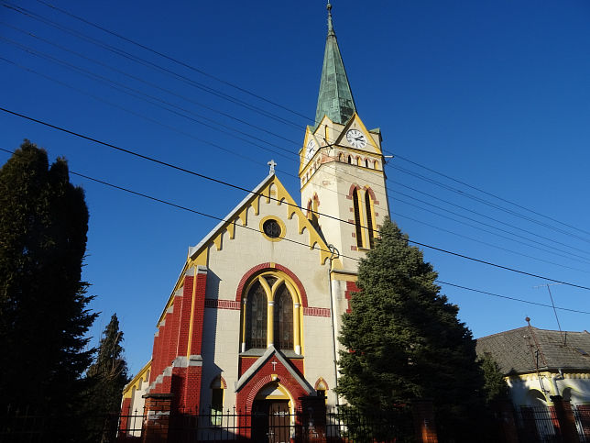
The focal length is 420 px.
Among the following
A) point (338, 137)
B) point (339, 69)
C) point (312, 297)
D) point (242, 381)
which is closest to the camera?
point (242, 381)

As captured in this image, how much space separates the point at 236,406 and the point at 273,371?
2037 mm

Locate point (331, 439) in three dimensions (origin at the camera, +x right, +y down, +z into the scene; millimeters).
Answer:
(1522, 9169, 17594)

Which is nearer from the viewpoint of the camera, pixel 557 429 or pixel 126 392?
pixel 557 429

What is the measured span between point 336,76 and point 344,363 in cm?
2122

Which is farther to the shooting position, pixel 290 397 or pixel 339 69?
pixel 339 69

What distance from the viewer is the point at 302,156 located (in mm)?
30125

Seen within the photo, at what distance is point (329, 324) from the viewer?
819 inches

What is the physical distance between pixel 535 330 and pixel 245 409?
2585cm

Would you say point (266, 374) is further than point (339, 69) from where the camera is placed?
No

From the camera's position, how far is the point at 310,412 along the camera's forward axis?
13031 mm

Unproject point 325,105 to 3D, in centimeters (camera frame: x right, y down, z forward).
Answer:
(221, -837, 3009)

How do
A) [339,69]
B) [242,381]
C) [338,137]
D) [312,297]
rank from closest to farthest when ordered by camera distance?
[242,381] < [312,297] < [338,137] < [339,69]

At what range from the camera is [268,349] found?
1855cm

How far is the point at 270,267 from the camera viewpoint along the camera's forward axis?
2072 centimetres

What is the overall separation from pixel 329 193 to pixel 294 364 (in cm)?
1045

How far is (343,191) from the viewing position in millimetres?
25156

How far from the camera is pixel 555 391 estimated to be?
1081 inches

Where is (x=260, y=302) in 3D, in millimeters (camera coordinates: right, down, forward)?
(-1660, 3896, 20219)

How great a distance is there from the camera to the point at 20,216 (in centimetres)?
1241

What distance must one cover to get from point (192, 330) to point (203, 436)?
162 inches

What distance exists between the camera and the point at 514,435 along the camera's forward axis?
54.9ft

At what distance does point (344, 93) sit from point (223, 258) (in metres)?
16.8
